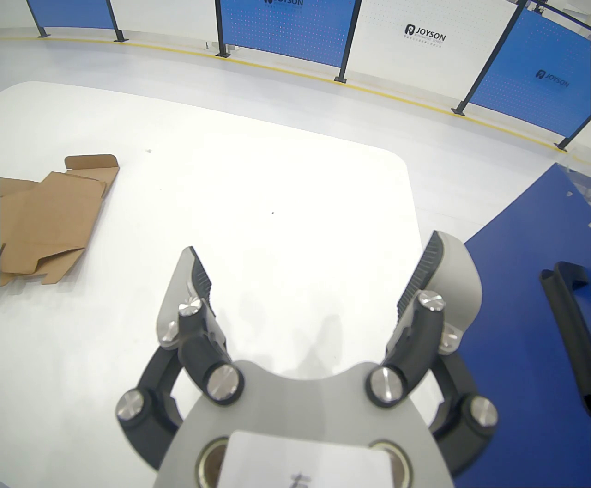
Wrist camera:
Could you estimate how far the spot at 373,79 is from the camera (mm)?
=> 2562
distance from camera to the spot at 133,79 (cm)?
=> 200.2
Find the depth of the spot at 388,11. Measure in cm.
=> 207.8
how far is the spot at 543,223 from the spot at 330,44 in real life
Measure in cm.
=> 298.1
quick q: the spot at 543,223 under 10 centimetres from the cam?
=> no
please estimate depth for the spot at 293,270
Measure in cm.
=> 27.6
